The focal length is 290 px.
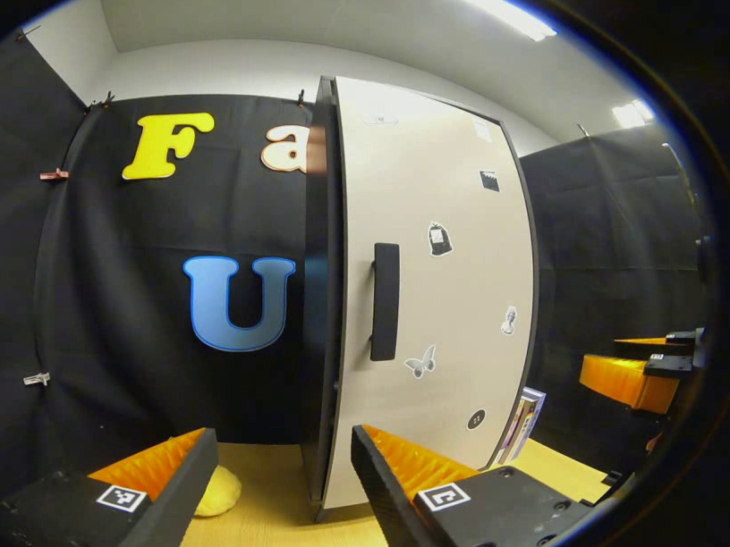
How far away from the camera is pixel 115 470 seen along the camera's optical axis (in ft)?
0.185

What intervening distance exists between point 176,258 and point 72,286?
33.9 centimetres

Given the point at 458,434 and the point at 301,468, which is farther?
the point at 301,468

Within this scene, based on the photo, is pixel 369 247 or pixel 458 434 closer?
pixel 369 247

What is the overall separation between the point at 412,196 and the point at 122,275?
2.405ft

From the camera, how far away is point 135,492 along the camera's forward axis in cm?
4.7

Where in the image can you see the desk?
(275, 542)

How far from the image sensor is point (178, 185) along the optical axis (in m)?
0.645

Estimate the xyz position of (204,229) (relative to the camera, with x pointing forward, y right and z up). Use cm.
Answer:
(66.8, -41.9, 14.4)

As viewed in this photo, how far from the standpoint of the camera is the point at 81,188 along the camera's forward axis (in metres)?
0.492

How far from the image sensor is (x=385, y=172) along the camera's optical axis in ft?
1.207

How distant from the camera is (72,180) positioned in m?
0.473

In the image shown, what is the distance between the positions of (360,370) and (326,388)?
1.97 inches

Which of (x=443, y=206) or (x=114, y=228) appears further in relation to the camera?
(x=114, y=228)

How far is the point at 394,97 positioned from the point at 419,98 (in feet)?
0.180

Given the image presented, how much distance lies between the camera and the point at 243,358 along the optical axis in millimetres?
679

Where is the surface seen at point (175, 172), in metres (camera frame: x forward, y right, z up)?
(0.643, -0.514, 0.349)

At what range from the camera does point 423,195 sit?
387mm
